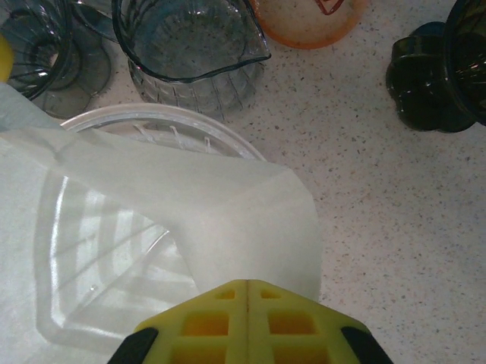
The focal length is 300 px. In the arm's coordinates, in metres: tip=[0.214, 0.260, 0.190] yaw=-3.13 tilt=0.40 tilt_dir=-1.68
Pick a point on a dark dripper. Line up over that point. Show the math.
Dark dripper: pixel (433, 75)
Where the gripper would land: (237, 211)
Error right in the image: about 0.166 m
Error up in the image: about 0.116 m
Image right, in the arm's axes = (cos(yaw), sin(yaw)) = (cos(-3.13), sin(-3.13)) = (-1.000, -0.012)
Image up, in the arm's axes = (-sin(yaw), cos(yaw)) = (0.012, -1.000)
Move = error right * image right + error up * image up = 0.166 * (-1.000, -0.012) + 0.116 * (0.012, -1.000) = (-0.165, -0.118) m
Goal = tip + move = (0.214, 0.260) + (-0.165, -0.118) = (0.049, 0.142) m
Distance to move = sqrt((-0.165)^2 + (-0.118)^2) = 0.203 m
Lined up before the move (within 0.02 m)? 0.203 >= 0.02, so no
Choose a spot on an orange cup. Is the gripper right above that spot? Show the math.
Orange cup: pixel (308, 18)
Where the gripper would land: (237, 211)
Error right in the image: about 0.064 m
Error up in the image: about 0.170 m
Image right, in the arm's axes = (cos(yaw), sin(yaw)) = (cos(-3.13), sin(-3.13)) = (-1.000, -0.012)
Image up, in the arm's axes = (-sin(yaw), cos(yaw)) = (0.012, -1.000)
Move = error right * image right + error up * image up = 0.064 * (-1.000, -0.012) + 0.170 * (0.012, -1.000) = (-0.062, -0.171) m
Goal = tip + move = (0.214, 0.260) + (-0.062, -0.171) = (0.152, 0.089) m
Distance to move = sqrt((-0.062)^2 + (-0.171)^2) = 0.182 m
Lined up (within 0.02 m)? 0.182 >= 0.02, so no
